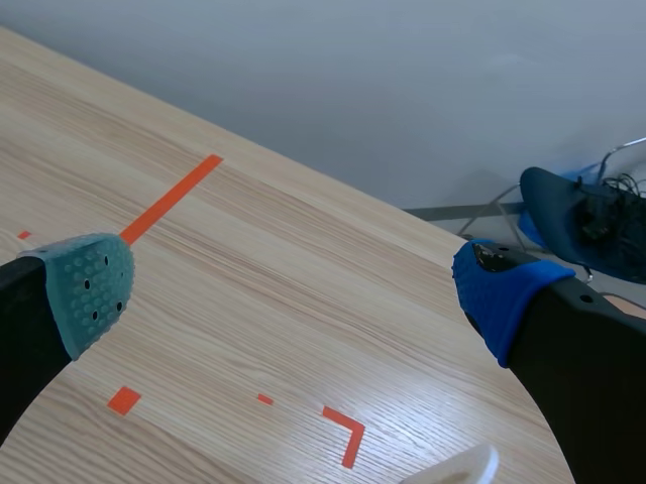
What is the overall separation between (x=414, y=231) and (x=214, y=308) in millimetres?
290

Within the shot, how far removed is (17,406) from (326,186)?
50.7 cm

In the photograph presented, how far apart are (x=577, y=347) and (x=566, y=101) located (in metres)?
1.456

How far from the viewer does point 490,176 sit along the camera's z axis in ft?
5.038

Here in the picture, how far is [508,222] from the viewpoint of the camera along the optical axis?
1.633 m

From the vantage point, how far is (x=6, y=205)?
0.424 meters

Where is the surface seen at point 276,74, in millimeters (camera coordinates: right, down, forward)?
(-139, -431, 1021)

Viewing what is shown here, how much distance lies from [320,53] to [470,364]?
0.852 m

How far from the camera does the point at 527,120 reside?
130.7 cm

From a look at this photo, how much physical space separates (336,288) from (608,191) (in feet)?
4.465

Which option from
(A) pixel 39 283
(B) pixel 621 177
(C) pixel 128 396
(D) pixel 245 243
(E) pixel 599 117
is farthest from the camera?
(B) pixel 621 177

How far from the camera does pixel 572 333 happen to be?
0.072 m

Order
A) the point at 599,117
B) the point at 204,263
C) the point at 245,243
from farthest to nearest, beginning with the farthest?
1. the point at 599,117
2. the point at 245,243
3. the point at 204,263

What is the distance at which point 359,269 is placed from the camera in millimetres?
486

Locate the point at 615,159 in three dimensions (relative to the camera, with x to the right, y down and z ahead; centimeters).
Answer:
(108.0, -30.3, 147.4)

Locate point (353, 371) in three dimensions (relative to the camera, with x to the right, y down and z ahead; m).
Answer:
(0.025, 0.134, 0.401)

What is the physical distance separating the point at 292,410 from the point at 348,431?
0.182ft

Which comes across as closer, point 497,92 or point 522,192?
point 497,92

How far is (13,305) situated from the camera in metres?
0.075

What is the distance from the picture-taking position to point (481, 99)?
3.996ft

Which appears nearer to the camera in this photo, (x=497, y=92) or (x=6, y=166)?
(x=6, y=166)

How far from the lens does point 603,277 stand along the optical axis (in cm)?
132.9
